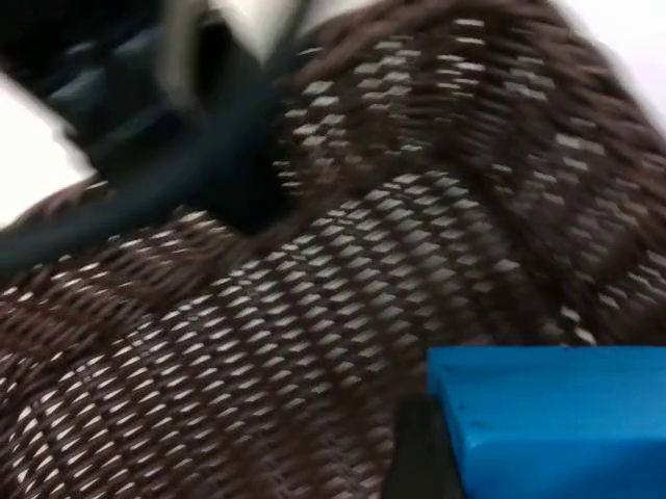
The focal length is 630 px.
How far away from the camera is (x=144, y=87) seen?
0.15m

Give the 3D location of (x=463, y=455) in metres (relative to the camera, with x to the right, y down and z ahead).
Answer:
(0.020, 0.029, 0.098)

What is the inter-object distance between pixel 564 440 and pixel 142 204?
0.290 feet

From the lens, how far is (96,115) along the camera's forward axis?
146mm

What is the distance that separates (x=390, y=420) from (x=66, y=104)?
0.649 ft

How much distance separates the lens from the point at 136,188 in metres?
0.13

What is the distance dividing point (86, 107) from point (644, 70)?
1.048ft

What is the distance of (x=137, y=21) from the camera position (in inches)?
5.89

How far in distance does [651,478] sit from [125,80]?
13.2 cm

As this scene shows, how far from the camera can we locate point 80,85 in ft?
0.48

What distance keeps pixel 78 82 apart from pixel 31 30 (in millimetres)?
14

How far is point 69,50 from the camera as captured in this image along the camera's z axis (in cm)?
14.7

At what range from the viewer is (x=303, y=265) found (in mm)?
311

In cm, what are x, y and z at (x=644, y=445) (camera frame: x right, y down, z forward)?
(4.8, 2.7, 9.8)

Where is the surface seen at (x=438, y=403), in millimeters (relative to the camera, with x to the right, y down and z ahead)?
(18, 24, 109)

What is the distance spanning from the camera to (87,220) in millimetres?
127

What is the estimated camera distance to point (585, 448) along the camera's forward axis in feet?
0.33
